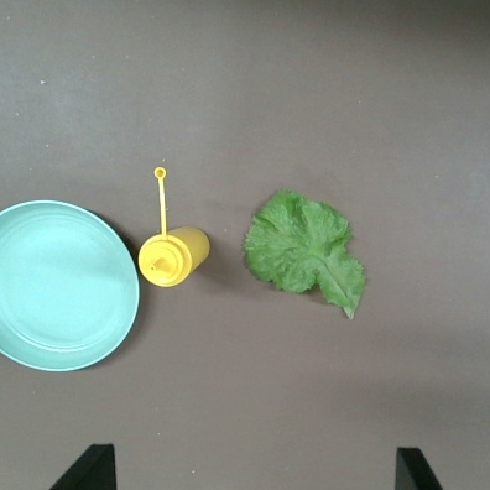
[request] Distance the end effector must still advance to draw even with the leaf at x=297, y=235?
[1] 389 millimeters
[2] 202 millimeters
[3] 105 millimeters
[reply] [1] 389 millimeters
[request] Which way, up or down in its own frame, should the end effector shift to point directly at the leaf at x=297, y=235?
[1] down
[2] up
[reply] [2] up
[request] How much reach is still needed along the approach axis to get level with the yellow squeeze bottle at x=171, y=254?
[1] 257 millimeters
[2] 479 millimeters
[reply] [1] 257 millimeters
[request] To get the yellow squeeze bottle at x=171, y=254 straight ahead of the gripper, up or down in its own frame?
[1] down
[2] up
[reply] [2] up
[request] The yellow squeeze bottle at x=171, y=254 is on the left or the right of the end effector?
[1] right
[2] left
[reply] [2] left
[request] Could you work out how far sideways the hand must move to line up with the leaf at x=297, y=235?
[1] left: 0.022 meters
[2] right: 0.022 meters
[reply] [2] right: 0.022 meters
